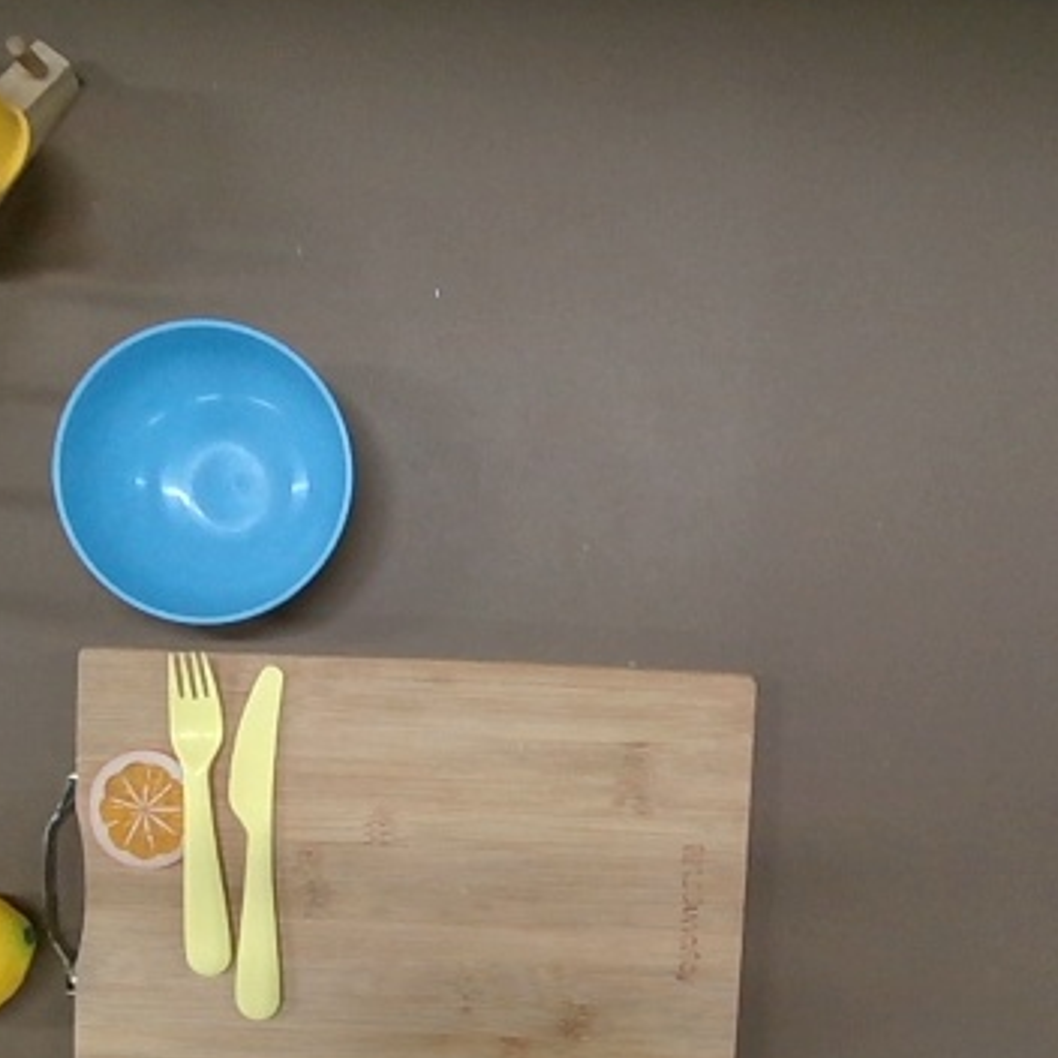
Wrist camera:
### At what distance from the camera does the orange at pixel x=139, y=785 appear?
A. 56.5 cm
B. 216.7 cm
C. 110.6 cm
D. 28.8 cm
A

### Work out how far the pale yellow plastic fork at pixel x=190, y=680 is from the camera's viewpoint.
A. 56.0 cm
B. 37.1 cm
A

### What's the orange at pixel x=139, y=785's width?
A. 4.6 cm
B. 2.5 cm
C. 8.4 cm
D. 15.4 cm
A

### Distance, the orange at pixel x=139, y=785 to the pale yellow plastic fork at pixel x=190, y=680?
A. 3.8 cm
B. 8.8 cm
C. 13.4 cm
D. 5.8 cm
D

